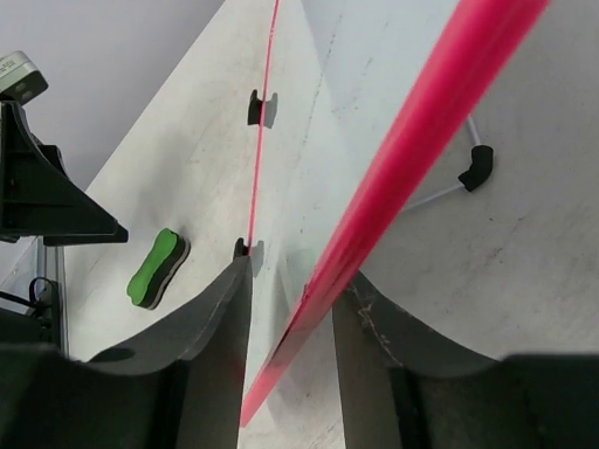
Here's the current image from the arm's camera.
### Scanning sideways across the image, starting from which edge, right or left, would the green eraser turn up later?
Right.

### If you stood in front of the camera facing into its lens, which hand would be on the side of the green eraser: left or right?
Right.

